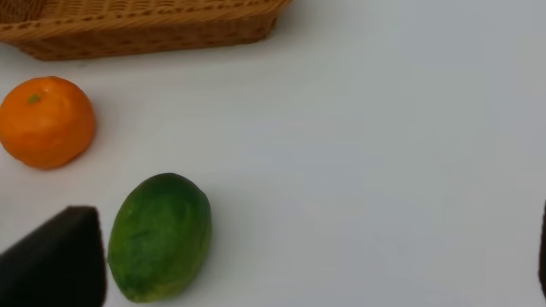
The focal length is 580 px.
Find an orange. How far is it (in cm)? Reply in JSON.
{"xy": [47, 115], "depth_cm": 44.0}
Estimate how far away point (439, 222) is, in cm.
40.9
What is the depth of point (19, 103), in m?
0.443
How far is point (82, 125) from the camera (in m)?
0.457
